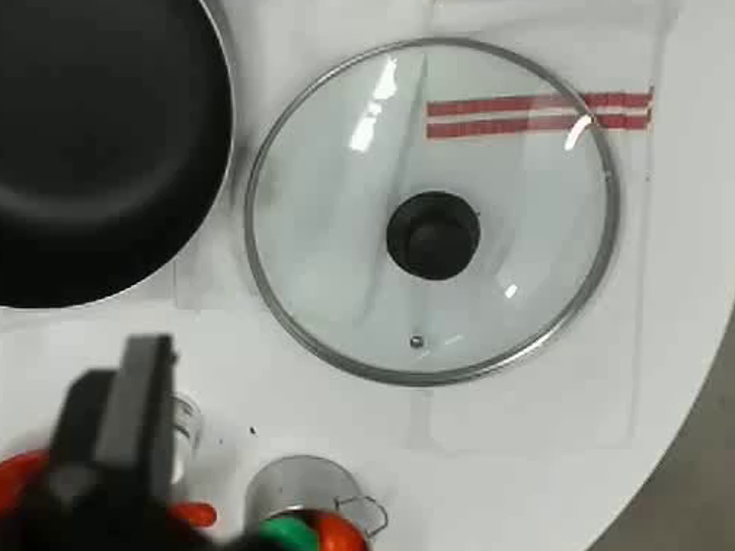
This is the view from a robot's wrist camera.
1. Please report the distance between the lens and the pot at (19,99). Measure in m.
0.675 m.
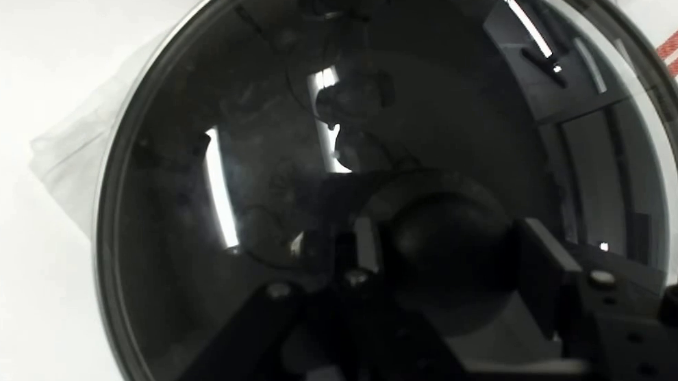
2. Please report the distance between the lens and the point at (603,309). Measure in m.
0.107 m.
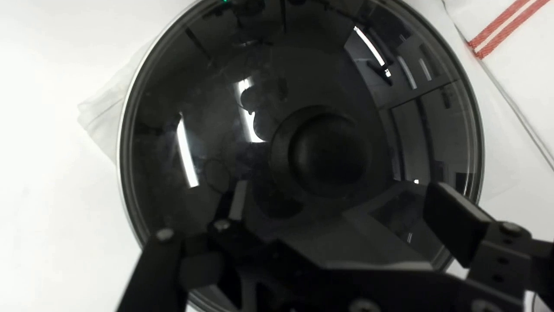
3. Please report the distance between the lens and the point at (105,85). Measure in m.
0.291 m.
